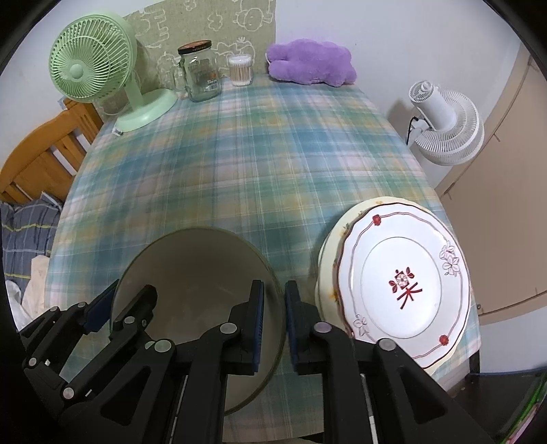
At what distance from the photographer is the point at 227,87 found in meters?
0.418

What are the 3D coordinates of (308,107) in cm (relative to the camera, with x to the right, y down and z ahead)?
(7.5, -25.6, 36.7)

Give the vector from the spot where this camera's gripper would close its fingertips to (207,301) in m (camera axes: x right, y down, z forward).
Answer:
(-0.056, 0.021, 0.037)

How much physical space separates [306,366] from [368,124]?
17.10 inches

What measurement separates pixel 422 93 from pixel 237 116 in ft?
1.704

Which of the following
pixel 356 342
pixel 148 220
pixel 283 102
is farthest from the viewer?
pixel 283 102

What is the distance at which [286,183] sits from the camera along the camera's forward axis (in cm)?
27.9

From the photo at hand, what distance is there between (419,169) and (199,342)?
41.0 cm

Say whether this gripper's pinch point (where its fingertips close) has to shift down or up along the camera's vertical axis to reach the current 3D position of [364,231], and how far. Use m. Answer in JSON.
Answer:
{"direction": "up", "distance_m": 0.039}

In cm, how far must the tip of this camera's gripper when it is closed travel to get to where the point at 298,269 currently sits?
10.3

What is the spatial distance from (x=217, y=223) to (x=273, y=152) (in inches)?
5.56

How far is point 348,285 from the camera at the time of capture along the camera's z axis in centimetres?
17.0

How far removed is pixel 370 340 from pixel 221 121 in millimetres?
402

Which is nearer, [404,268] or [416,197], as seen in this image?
[404,268]

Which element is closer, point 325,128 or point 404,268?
point 404,268

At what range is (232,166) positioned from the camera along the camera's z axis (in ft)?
0.961

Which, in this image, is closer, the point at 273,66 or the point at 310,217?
the point at 310,217

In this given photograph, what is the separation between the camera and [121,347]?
0.248ft

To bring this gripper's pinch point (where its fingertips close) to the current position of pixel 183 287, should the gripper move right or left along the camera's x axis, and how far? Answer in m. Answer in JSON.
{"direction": "left", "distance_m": 0.075}

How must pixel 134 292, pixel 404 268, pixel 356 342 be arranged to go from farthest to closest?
pixel 404 268 → pixel 134 292 → pixel 356 342

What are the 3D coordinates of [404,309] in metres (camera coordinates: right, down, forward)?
(0.140, 0.080, 0.180)

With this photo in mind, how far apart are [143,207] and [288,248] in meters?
0.213

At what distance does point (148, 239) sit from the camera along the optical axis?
0.243 meters

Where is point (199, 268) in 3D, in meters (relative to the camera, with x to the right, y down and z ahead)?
(-0.057, 0.027, 0.159)

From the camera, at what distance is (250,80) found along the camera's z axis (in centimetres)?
41.7

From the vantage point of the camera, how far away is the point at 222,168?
292mm

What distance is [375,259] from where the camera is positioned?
0.667 feet
